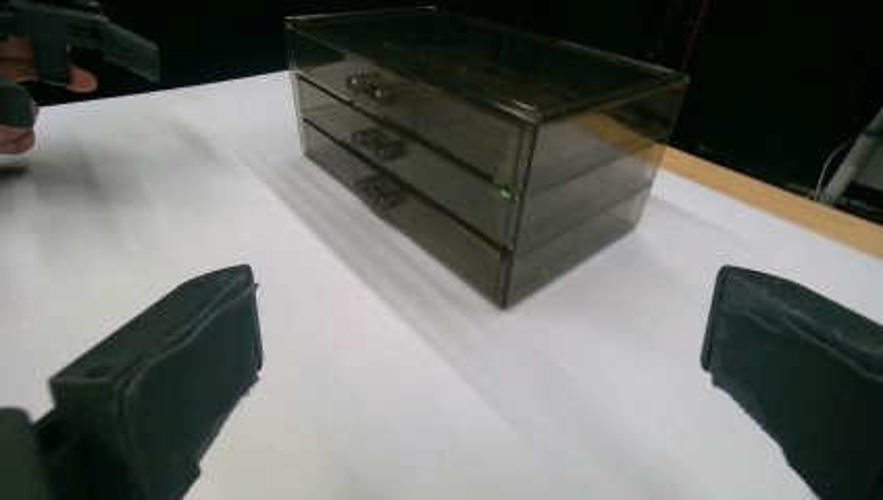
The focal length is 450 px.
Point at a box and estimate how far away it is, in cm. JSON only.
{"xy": [488, 128], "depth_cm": 20.2}
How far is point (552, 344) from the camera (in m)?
0.226
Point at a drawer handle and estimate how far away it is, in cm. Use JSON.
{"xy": [388, 148], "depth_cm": 26.8}
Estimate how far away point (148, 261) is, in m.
0.261
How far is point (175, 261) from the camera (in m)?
0.263
